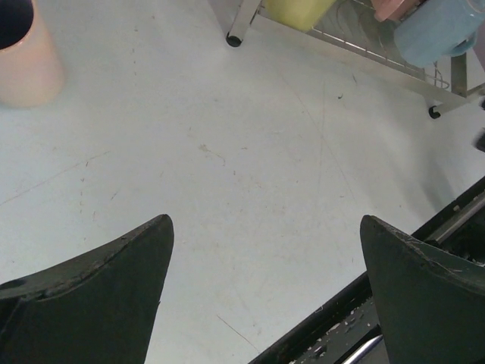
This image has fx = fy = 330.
(1) What horizontal direction, left or right, takes the yellow cup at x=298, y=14 to the mug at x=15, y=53 in this picture?
1) left 2) right
Solution: 1
(2) Does the mug lie farther from the camera than the yellow cup, or closer to it?
1) closer 2) farther
Solution: 1
